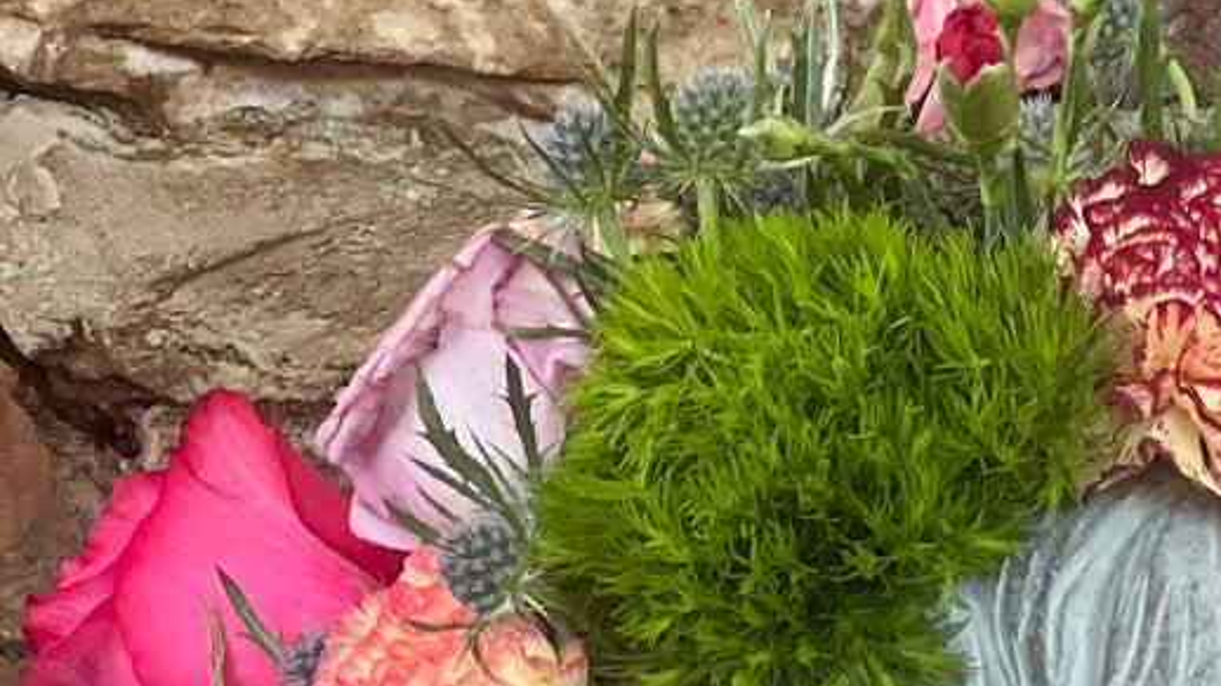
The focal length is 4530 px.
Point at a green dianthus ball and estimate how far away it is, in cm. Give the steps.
Location: (814, 453)
Edges: (571, 614), (1068, 293)
Size in pixels = √((1068 - 571)² + (614 - 293)²) = 592 px
Actual size ≈ 9.1 cm
Depth = focal length × actual size / size in pixels = 4530 × 9.1 / 592 = 69.6 cm
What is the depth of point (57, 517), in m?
0.87
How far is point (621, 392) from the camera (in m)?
0.70
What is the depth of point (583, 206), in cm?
72.9
